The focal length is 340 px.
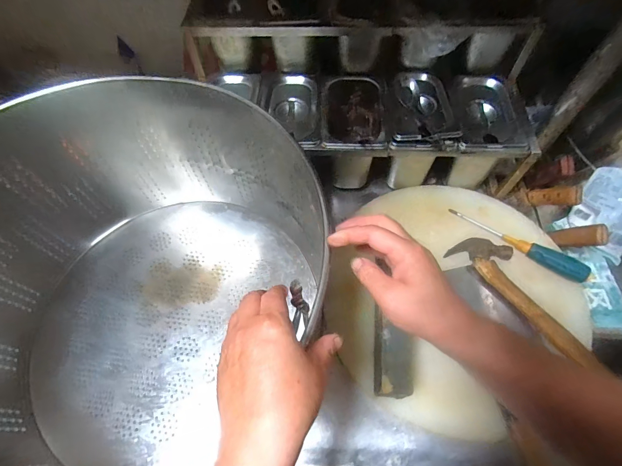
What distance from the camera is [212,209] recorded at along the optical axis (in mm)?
680

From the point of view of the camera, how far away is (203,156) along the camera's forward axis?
56.4 cm

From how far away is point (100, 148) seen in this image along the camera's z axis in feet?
1.771

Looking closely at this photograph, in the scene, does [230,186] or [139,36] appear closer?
[230,186]

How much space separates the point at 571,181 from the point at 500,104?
19.8 centimetres

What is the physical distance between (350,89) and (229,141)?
0.278 metres

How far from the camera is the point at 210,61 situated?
62.7 cm

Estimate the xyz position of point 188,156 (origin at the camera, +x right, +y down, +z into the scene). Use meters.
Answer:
(-0.208, -0.130, 0.576)

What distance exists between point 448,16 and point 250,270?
21.83 inches

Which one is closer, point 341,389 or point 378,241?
point 378,241

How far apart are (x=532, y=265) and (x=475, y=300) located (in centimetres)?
11.6

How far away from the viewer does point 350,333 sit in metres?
0.526

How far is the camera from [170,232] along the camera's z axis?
0.659 m

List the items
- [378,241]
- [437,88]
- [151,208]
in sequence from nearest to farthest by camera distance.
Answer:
[378,241] → [437,88] → [151,208]

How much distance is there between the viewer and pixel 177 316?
0.581 meters

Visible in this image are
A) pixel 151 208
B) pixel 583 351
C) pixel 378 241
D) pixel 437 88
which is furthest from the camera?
pixel 151 208

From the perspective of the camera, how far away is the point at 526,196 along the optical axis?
0.676 m

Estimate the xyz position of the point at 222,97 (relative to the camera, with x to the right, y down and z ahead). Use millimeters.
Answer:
(-111, -171, 427)

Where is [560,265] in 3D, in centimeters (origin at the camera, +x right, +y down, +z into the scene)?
(40.4, 5.2, 54.9)

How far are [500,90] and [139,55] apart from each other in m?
0.781

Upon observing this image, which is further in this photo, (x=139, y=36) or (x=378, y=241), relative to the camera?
(x=139, y=36)

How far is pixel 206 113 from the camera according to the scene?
476mm

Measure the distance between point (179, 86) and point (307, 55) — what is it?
27.1 centimetres
